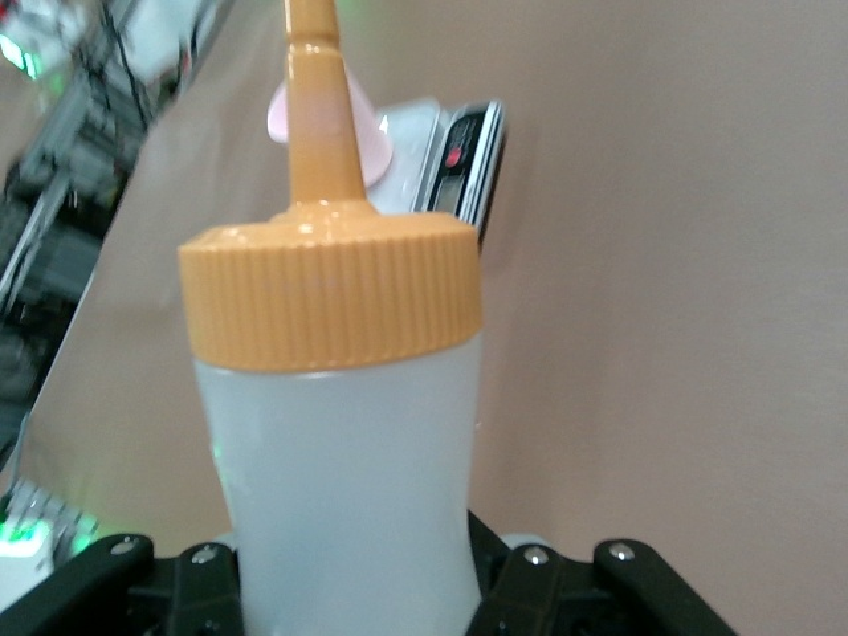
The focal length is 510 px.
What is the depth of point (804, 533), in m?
0.246
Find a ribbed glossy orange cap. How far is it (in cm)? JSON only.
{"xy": [331, 285], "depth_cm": 8.4}
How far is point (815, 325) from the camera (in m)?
0.274
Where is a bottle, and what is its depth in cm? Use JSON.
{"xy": [334, 314], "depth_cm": 8.5}
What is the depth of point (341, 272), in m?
0.084
